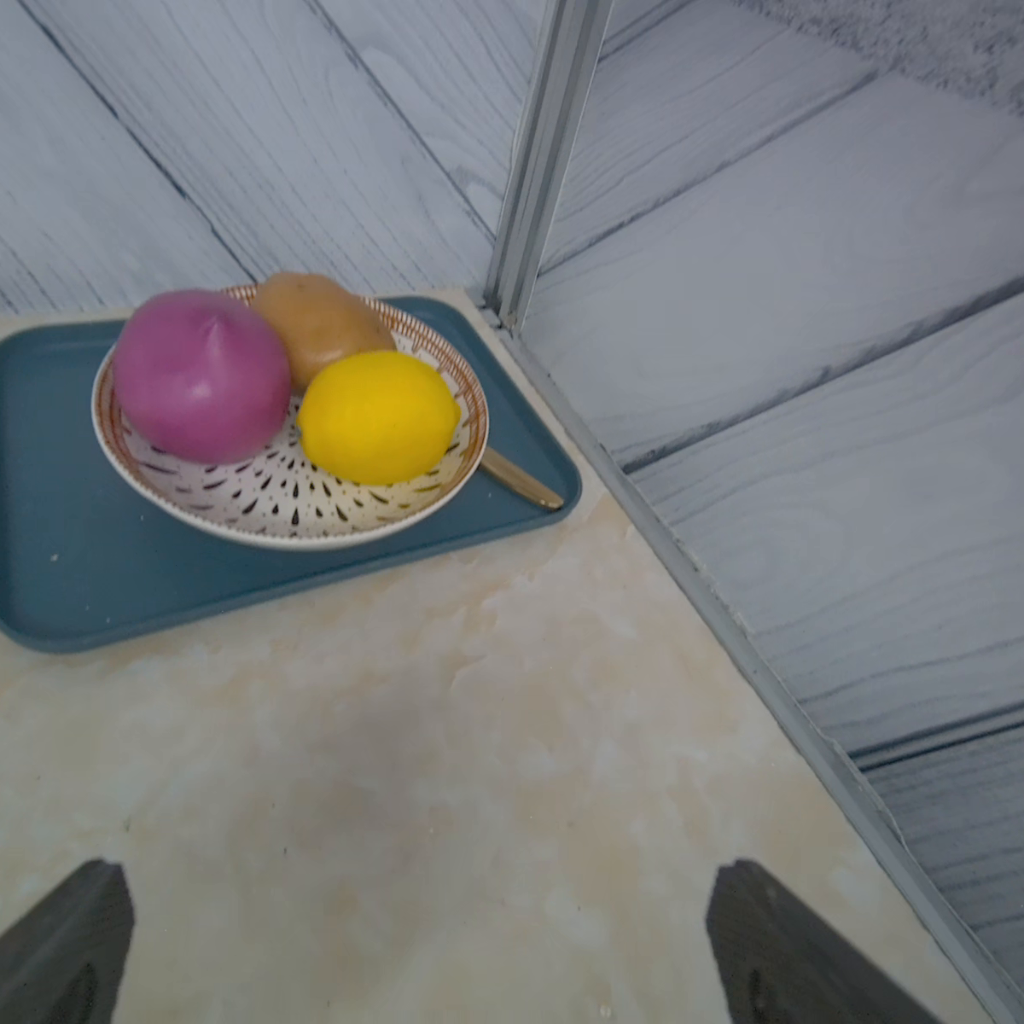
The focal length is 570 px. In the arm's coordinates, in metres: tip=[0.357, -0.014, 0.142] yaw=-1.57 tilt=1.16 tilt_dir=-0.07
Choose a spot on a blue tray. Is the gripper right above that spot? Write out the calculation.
Blue tray: at (72, 549)
Where the gripper would land: (379, 953)
Gap right in the picture ≈ -0.152 m
Gap up in the picture ≈ 0.139 m
Picture right, in the arm's axes = (cos(yaw), sin(yaw)) = (cos(-1.57), sin(-1.57)) = (0.001, -1.000)
Picture up, in the arm's axes = (-sin(yaw), cos(yaw)) = (1.000, 0.001)
Move = gap right × picture right + gap up × picture up = -0.152 × (0.001, -1.000) + 0.139 × (1.000, 0.001) = (0.139, 0.152) m
New position = tip + move = (0.357, -0.014) + (0.139, 0.152) = (0.496, 0.138) m
Length of the move = √(0.139² + 0.152²) = 0.206 m
Lined up (within 0.02 m)? 0.206 ≥ 0.02, so no
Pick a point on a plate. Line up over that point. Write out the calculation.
Plate: at (283, 498)
Where the gripper would land: (379, 953)
Gap right in the picture ≈ -0.062 m
Gap up in the picture ≈ 0.171 m
Picture right, in the arm's axes = (cos(yaw), sin(yaw)) = (cos(-1.57), sin(-1.57)) = (0.001, -1.000)
Picture up, in the arm's axes = (-sin(yaw), cos(yaw)) = (1.000, 0.001)
Move = gap right × picture right + gap up × picture up = -0.062 × (0.001, -1.000) + 0.171 × (1.000, 0.001) = (0.171, 0.062) m
New position = tip + move = (0.357, -0.014) + (0.171, 0.062) = (0.528, 0.048) m
Length of the move = √(0.171² + 0.062²) = 0.182 m
Lined up already (within 0.02 m)? 0.182 ≥ 0.02, so no
